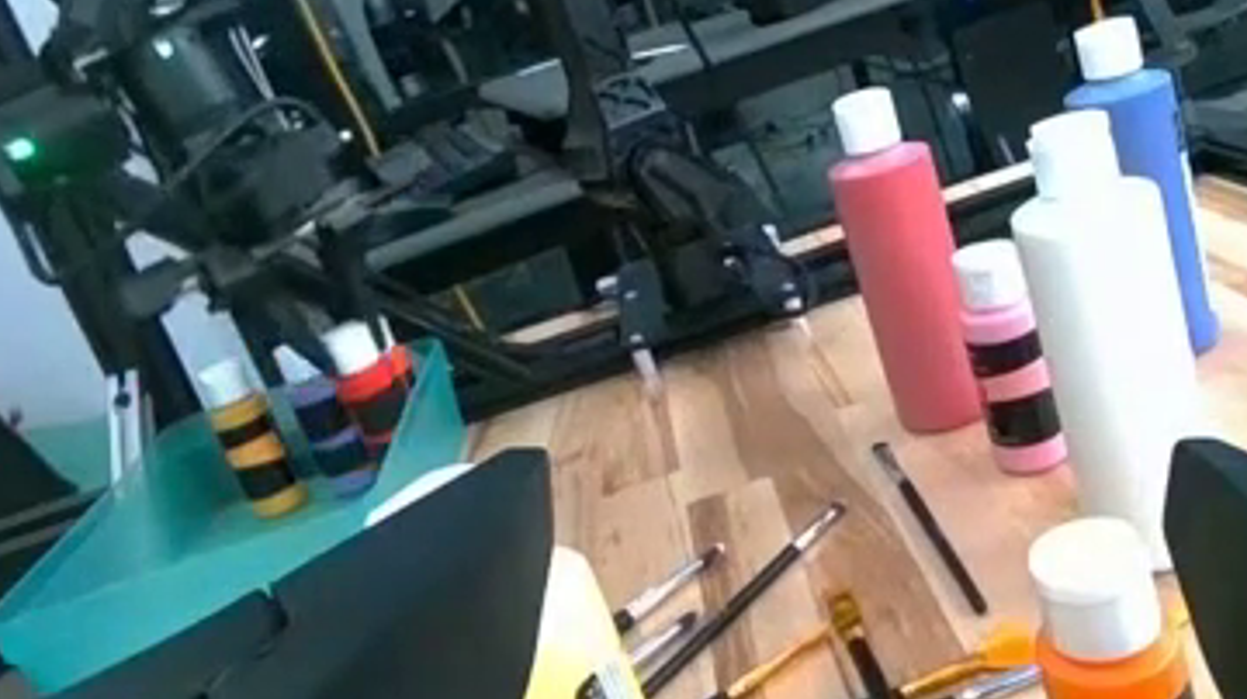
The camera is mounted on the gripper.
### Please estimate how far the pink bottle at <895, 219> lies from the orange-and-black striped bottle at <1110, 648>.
11.5 inches.

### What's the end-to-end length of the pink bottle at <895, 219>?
6.6 inches.

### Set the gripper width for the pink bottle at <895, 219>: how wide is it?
1.8 inches.

